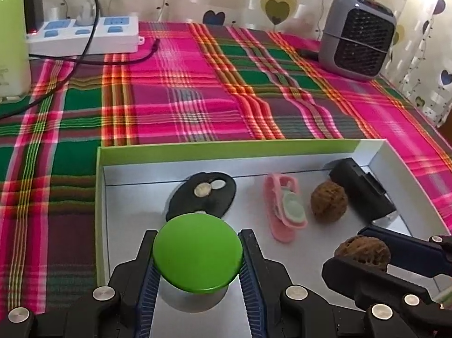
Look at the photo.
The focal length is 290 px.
### Suppose the green bottle at <0, 13> gets nudged to the right in the picture; would it end up more centred?
yes

### Suppose the frame gets spun around a half turn. Would the green bottle at <0, 13> then be to the left or right of the white power strip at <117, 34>?
right

### If a fog effect that thickens with distance were added to this image, which of the green lid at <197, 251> or the white power strip would stay more clearly visible?
the green lid

### Which way must the camera pan, right or left, for the white power strip to arrive at the middle of the frame?
left

